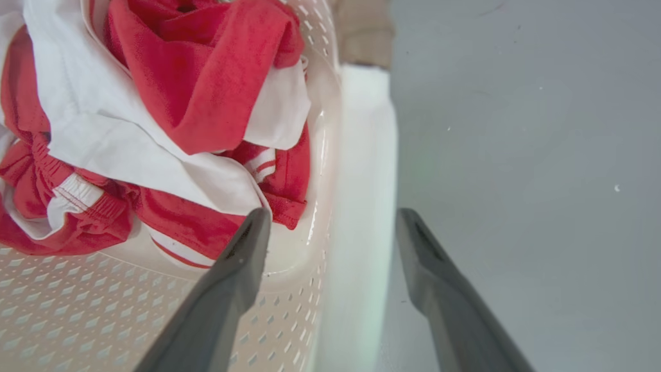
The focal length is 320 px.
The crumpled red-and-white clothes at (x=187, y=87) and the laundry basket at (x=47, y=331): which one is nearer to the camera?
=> The crumpled red-and-white clothes is the nearer one.
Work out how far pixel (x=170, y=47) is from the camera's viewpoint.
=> About 15.0 centimeters.
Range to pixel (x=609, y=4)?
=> That's 18.3 centimeters.
